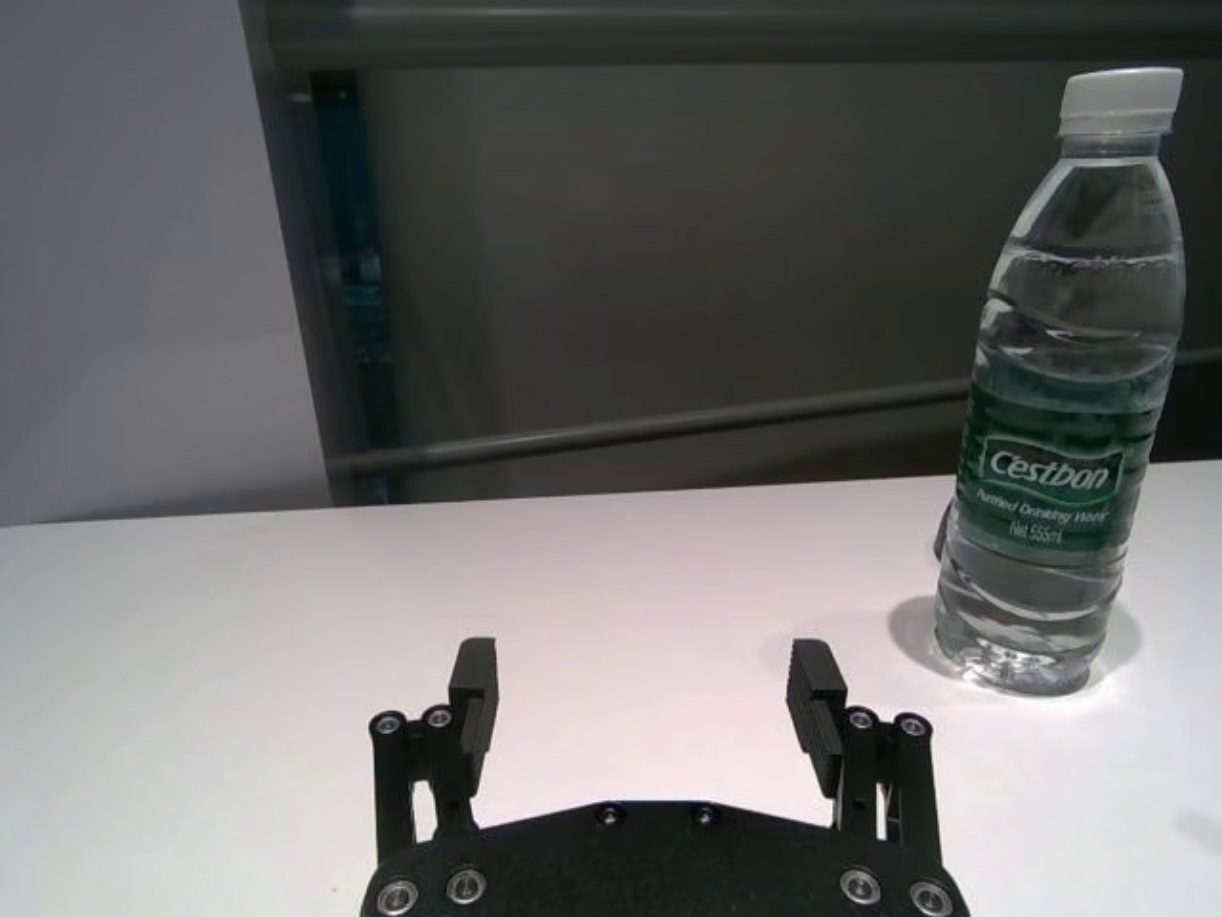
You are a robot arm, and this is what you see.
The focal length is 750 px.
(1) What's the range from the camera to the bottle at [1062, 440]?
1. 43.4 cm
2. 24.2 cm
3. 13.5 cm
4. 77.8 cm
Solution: 2
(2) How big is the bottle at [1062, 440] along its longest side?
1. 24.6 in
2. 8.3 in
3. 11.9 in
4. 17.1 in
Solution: 2
